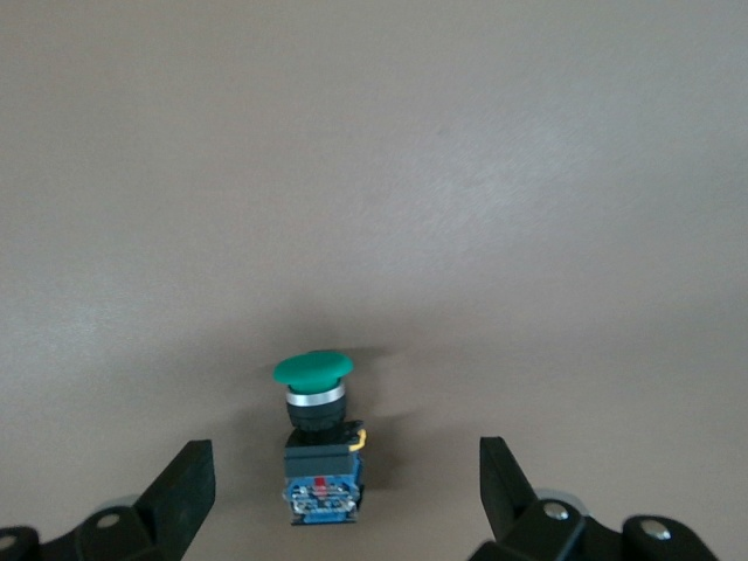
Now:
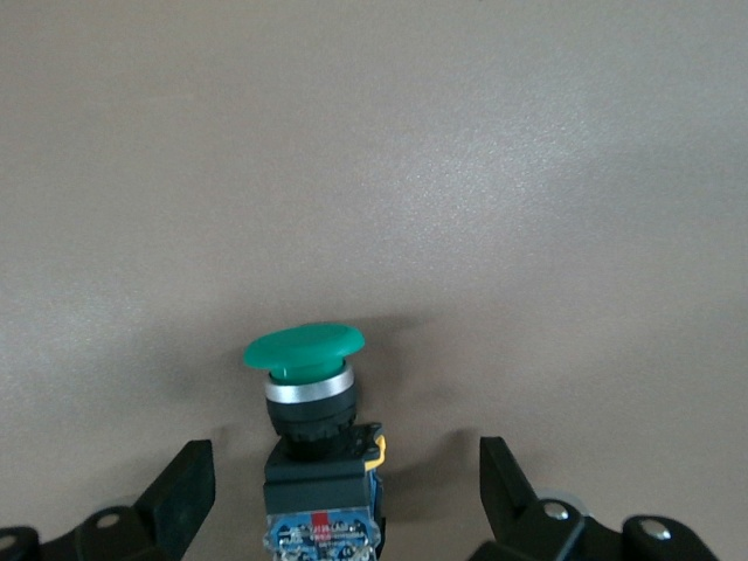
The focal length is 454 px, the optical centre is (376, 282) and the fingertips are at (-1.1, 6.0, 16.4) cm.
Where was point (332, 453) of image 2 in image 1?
[328, 439]
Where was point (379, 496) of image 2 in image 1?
[360, 468]
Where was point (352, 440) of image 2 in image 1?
[342, 431]
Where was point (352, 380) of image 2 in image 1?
[343, 391]
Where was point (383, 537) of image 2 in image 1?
[362, 495]
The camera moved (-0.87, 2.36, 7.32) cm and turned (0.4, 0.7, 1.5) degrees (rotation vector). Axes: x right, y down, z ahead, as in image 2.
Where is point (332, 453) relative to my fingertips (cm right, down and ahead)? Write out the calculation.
Match in image 1: (328, 439)
Lens distortion: small
Without the rotation = (328, 439) rotated by (-0.4, -0.7, -1.5) degrees = (326, 444)
Parallax in y = 444 - 453 = -9 px, too small to triangulate
Estimated depth ≈ 14.2 cm
Right of the camera = (x - centre x) × depth / focal length = (332 - 376) × 14.2 / 454 = -1.4 cm
Down from the camera = (y - centre y) × depth / focal length = (453 - 282) × 14.2 / 454 = 5.3 cm
From the fingertips = (right, down, depth) - fingertips = (-1.4, 5.3, 14.2) - (-1.1, 6.0, 16.4) = (-0.3, -0.7, -2.2) cm
Would the fingertips close on that exact spot? yes
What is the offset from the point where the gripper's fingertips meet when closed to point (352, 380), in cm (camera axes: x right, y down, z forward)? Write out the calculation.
Match in image 1: (343, 391)
Lens distortion: small, but the parallax is too slight for a reliable depth
Estimated depth ≈ 14.7 cm
Right of the camera = (x - centre x) × depth / focal length = (352 - 376) × 14.7 / 454 = -0.8 cm
Down from the camera = (y - centre y) × depth / focal length = (380 - 282) × 14.7 / 454 = 3.2 cm
From the fingertips = (right, down, depth) - fingertips = (-0.8, 3.2, 14.7) - (-1.1, 6.0, 16.4) = (0.3, -2.8, -1.7) cm
Would the fingertips close on that exact spot? no
